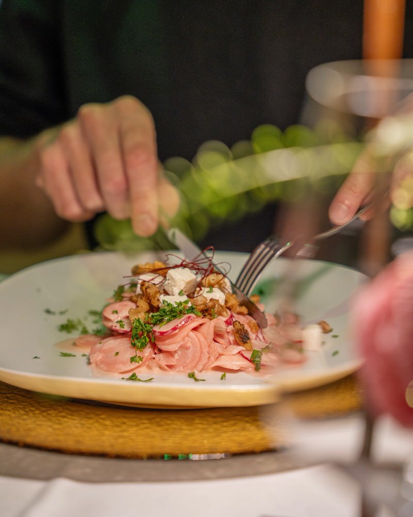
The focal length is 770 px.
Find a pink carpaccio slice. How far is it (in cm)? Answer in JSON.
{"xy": [118, 354], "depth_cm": 48.4}
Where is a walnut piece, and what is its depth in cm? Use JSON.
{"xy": [151, 268], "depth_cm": 58.4}
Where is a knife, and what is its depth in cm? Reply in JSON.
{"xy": [198, 253], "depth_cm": 61.8}
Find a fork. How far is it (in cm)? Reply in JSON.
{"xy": [278, 250], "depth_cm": 53.0}
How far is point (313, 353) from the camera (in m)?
0.319
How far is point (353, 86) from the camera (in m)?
0.308
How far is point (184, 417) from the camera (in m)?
0.437
